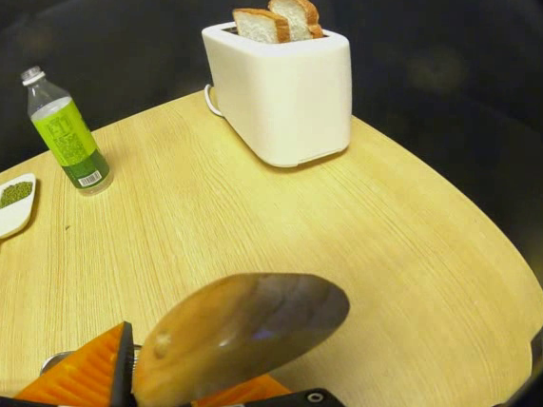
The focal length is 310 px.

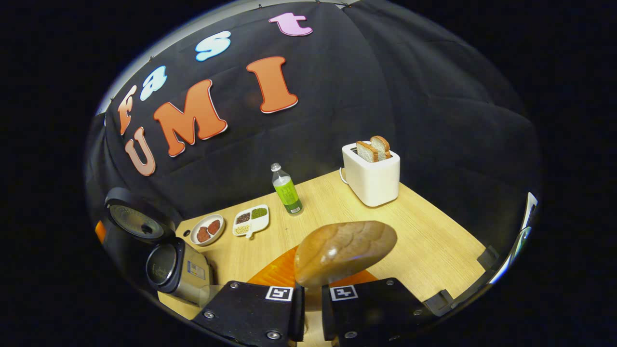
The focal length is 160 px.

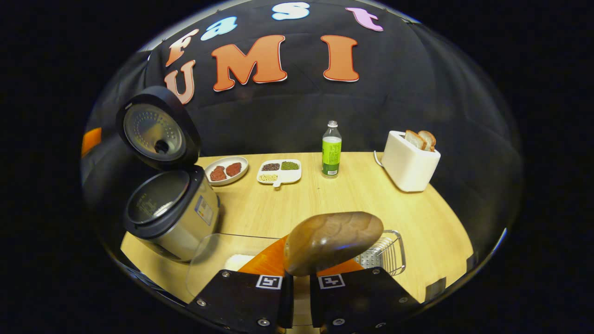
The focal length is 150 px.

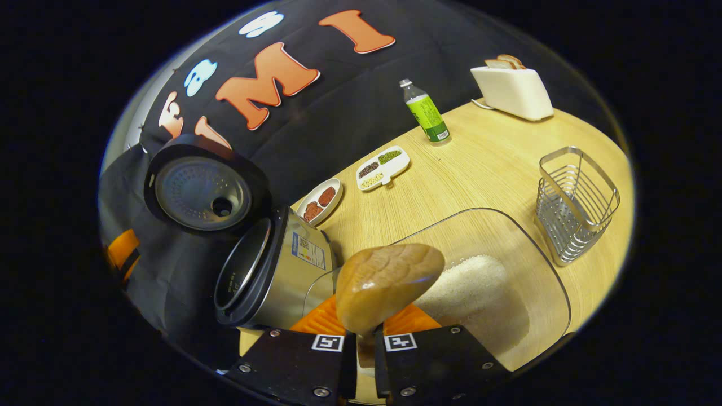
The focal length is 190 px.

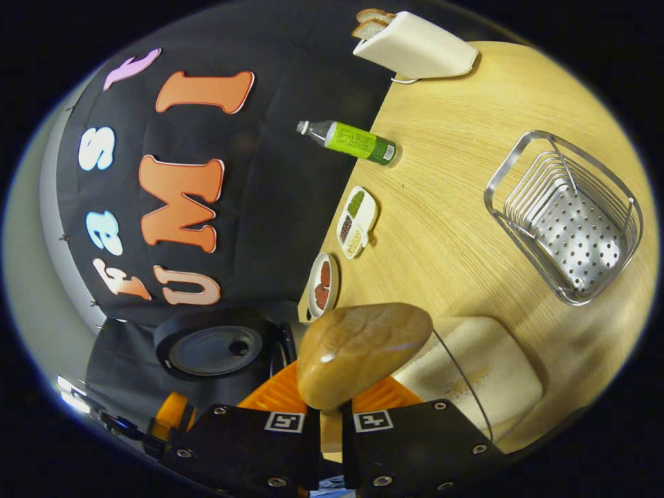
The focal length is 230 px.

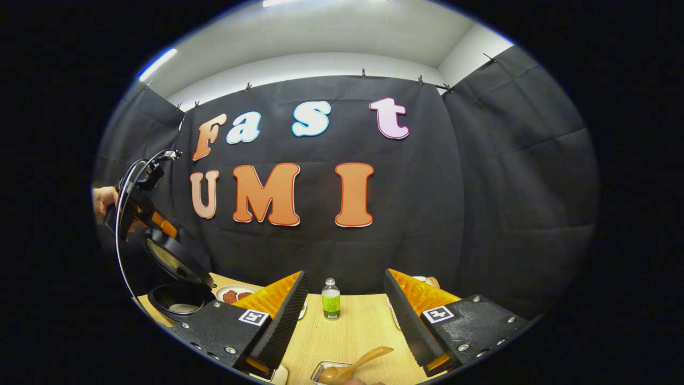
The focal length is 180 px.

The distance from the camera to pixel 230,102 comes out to 736 millimetres.
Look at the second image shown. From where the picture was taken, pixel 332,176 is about 672 millimetres away.
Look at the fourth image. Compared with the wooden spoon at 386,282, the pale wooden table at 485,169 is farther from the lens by 191 millimetres.
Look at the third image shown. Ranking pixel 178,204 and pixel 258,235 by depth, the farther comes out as pixel 258,235.
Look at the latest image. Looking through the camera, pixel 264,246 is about 699 millimetres away.
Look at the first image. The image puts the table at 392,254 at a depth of 262 millimetres.
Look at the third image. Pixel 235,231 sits 309 millimetres from the camera.
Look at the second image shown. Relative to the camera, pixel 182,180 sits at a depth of 579 millimetres.
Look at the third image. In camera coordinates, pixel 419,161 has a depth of 305 millimetres.
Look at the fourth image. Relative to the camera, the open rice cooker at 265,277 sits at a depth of 153 millimetres.
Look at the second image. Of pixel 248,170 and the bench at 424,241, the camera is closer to the bench at 424,241.
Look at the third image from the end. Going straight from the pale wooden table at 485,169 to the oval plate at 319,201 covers 464 millimetres.
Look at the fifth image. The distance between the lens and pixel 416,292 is 301 millimetres.
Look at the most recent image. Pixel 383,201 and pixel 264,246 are 589 millimetres apart.
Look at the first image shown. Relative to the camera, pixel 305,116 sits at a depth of 293 millimetres.
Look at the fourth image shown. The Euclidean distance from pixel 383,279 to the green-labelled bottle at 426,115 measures 395 millimetres.
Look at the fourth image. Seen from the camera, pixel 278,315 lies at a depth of 142 millimetres.
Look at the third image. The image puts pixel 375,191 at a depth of 403 millimetres.
